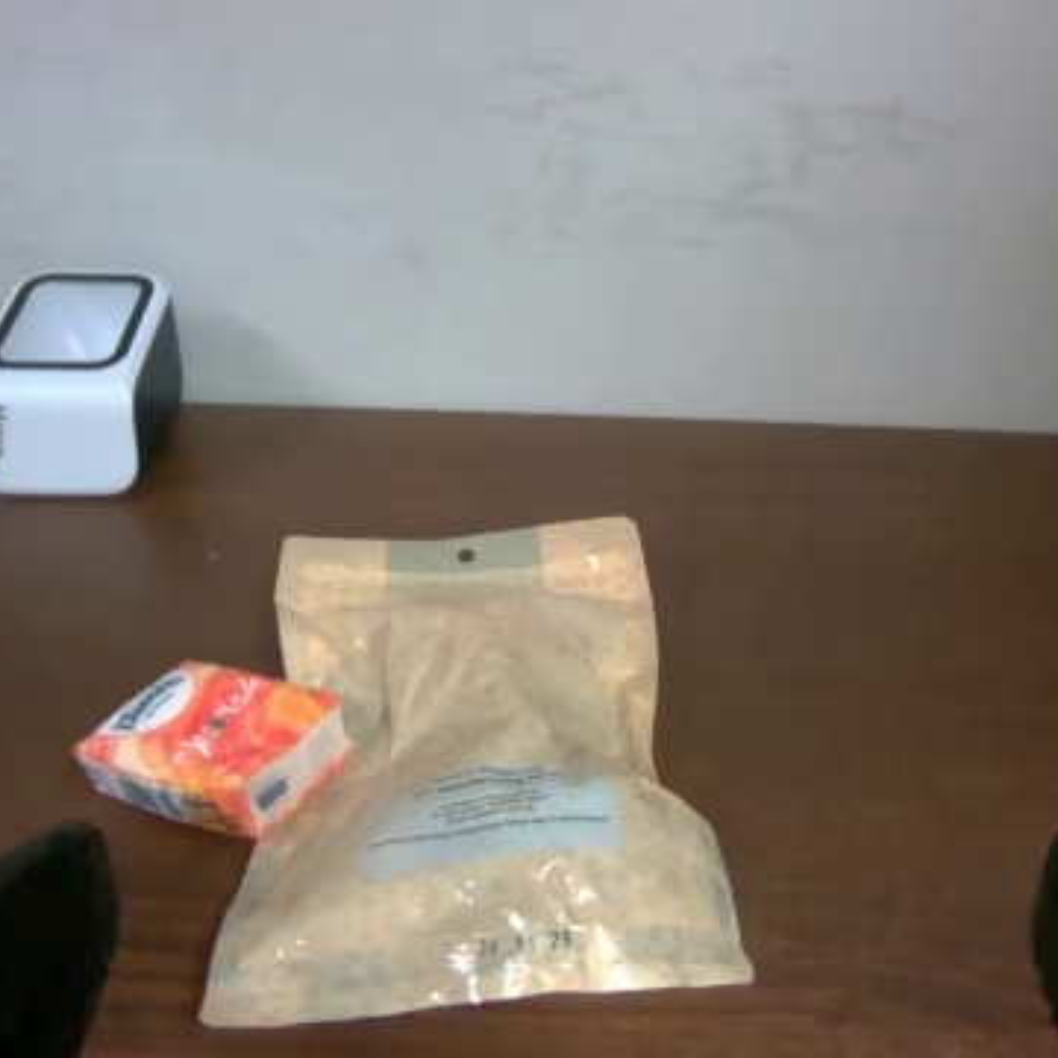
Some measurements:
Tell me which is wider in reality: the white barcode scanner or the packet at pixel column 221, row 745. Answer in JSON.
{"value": "white barcode scanner"}
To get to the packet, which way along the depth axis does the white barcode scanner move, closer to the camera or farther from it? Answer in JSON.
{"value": "closer"}
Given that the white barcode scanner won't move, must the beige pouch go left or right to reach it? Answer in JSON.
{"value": "left"}
